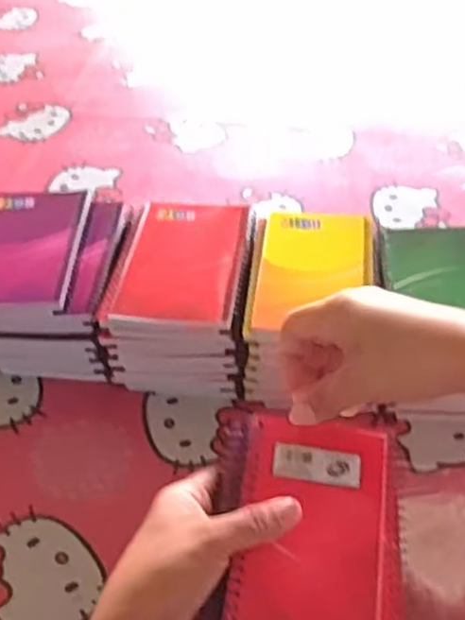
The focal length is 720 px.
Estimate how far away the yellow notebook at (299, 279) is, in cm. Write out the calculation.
Edges: (273, 211), (273, 342)
Physical size ≈ 9.4 cm
Size in pixels = 342 − 211 = 131 px
Depth = focal length × physical size / size in pixels = 720 × 9.4 / 131 = 51.7 cm
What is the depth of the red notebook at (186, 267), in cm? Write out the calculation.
Edges: (107, 326), (248, 207)
Physical size ≈ 13.3 cm
Size in pixels = √((248 − 107)² + (326 − 207)²) = 185 px
Depth = focal length × physical size / size in pixels = 720 × 13.3 / 185 = 51.8 cm
